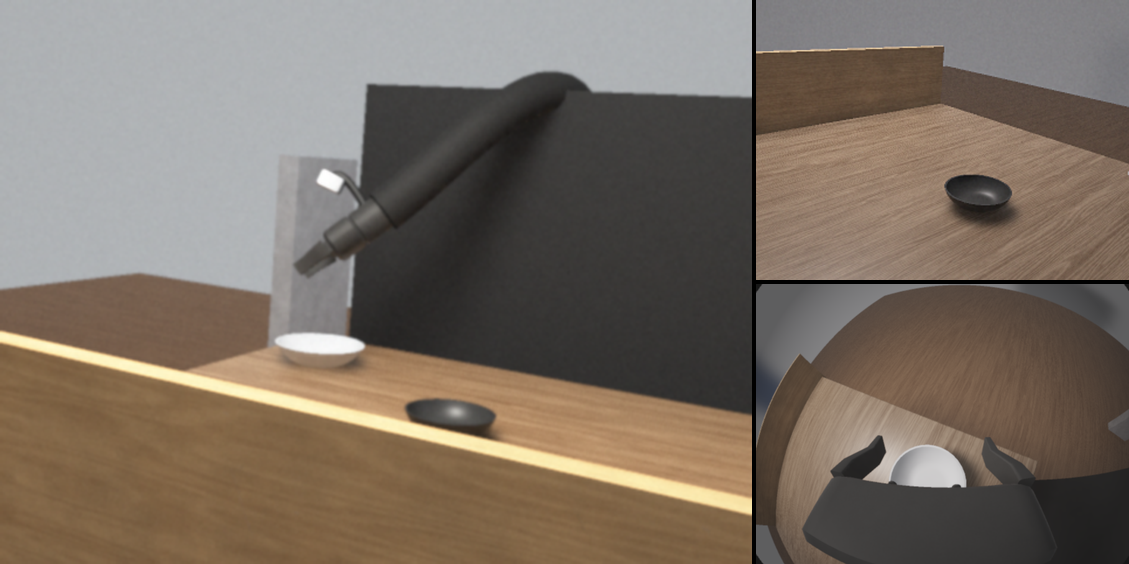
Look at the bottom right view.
Prompt: How far away does the bowl at (927, 468) sit from the point where this was shot? A rough figure will do.
Response: approximately 247 millimetres

Prompt: Which of these two is further from the camera: the point at (971, 310), the point at (799, 485)?
Response: the point at (971, 310)

Prompt: Checking: how far is the point at (1054, 326) from my camera right now? A rough figure will do.
Response: approximately 1370 millimetres

Prompt: How far is the point at (921, 421) from me, looking through this camera? A rough figure will do.
Response: approximately 289 millimetres

Prompt: The point at (1048, 428) further away than the point at (997, 315)? Return a boolean.
Response: false

Prompt: The point at (1005, 418) — depth? A rough figure will do.
Response: approximately 1023 millimetres

Prompt: Estimate how far the bowl at (927, 468) lies from the point at (1054, 326) in the physical scene. A rough figure will do.
Response: approximately 2669 millimetres

